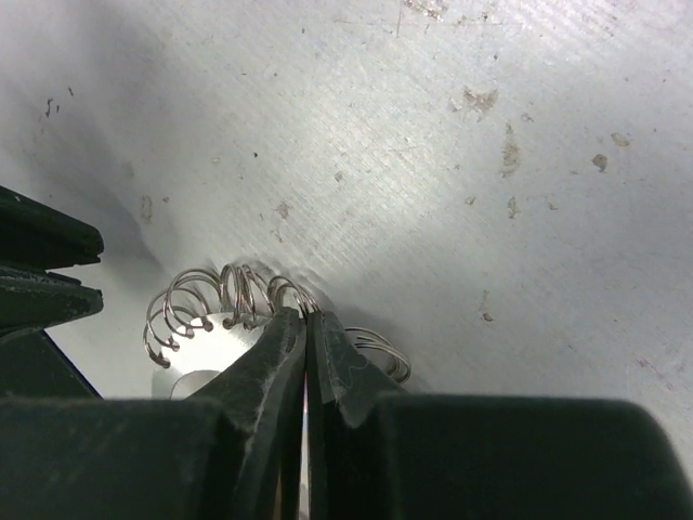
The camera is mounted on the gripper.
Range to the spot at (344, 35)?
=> 13.1 cm.
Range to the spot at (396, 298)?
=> 14.9 cm.
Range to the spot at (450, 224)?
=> 13.5 cm.
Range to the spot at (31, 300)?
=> 13.7 cm.
